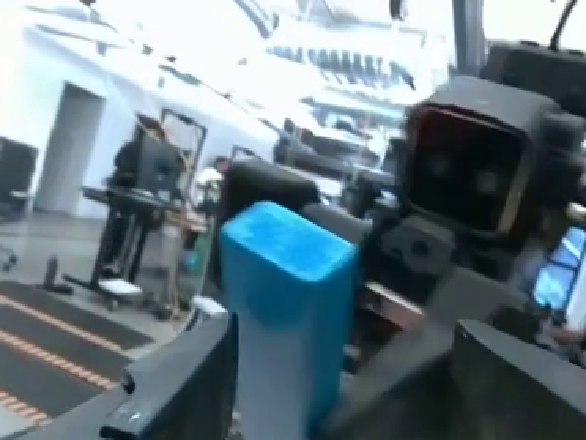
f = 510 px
Operator: Along the gripper frame's vertical axis, how far is the blue block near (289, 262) from where the gripper points in cm?
Robot: 2.1 up
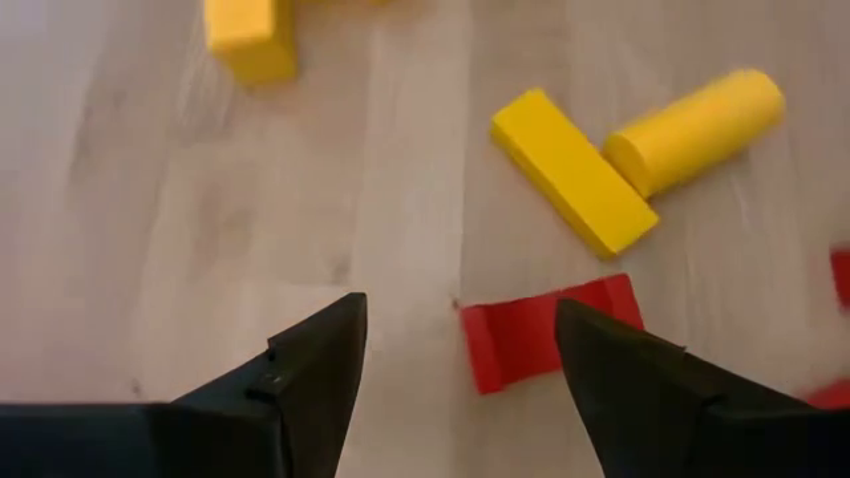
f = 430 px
Operator: Along the gripper frame's vertical axis, how far is the red block near (509, 327) from where the gripper points in cm?
Robot: 3.2 down
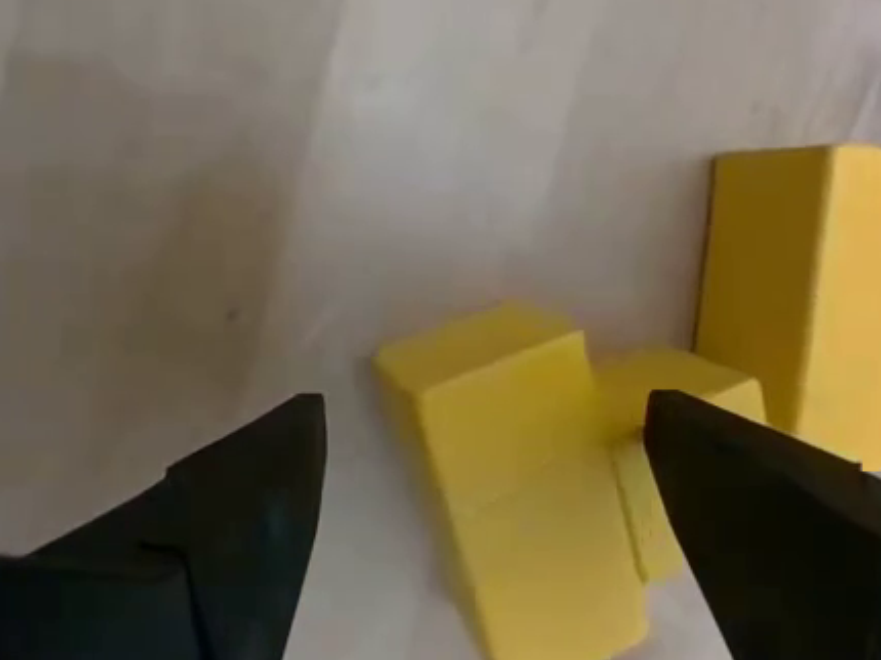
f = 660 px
Operator: Along the gripper frame's vertical axis, how far is the small solid yellow rectangular block near (490, 392) from where the gripper points in cm?
Robot: 0.7 up
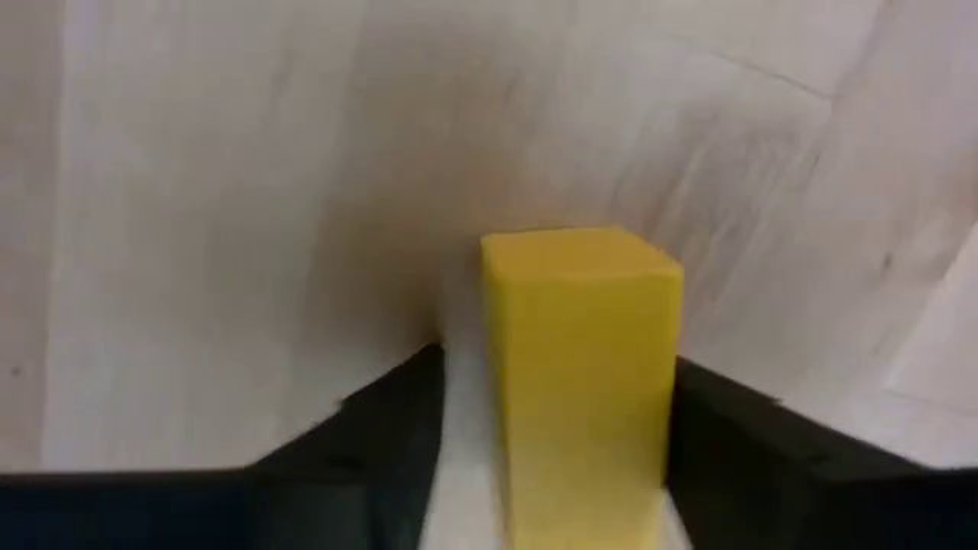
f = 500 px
Operator: Along the gripper frame's vertical axis, how far is the yellow block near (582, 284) from where the gripper points in cm?
Robot: 2.9 up
